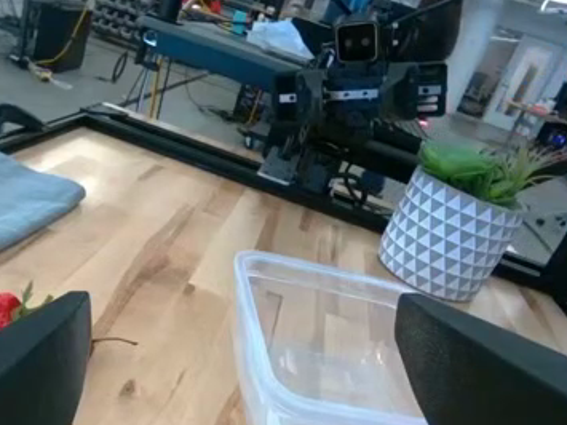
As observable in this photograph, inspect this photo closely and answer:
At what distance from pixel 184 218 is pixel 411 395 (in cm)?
24.6

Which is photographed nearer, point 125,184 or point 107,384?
point 107,384

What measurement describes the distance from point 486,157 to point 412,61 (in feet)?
0.434

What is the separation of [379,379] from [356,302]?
0.296ft

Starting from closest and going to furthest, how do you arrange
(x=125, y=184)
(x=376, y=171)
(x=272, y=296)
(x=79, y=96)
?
(x=272, y=296) < (x=125, y=184) < (x=376, y=171) < (x=79, y=96)

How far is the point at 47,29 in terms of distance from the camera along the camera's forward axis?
135.42 inches

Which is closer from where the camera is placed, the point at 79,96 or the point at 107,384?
the point at 107,384

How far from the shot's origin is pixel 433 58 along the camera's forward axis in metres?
0.577

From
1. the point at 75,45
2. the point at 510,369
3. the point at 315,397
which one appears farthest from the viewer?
the point at 75,45

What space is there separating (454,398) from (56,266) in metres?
0.332

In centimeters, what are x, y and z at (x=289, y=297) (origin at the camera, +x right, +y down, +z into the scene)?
(0.4, 6.9, 42.3)

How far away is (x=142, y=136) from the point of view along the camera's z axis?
2.029 feet

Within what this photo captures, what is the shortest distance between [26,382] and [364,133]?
1.946ft

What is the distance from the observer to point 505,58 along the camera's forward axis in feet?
11.154

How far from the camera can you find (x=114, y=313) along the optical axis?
337 mm

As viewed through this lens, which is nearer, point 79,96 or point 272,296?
point 272,296

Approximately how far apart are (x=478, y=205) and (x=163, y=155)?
1.132ft

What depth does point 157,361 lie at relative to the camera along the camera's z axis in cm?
31.2

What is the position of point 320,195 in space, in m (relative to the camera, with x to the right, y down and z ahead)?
(0.042, -0.020, 0.659)

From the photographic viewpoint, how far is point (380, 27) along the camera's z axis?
1.831 ft

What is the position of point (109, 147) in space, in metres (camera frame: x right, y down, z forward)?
(-0.198, -0.074, 0.568)

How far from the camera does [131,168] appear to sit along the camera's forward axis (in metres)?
0.539

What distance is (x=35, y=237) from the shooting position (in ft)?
1.251
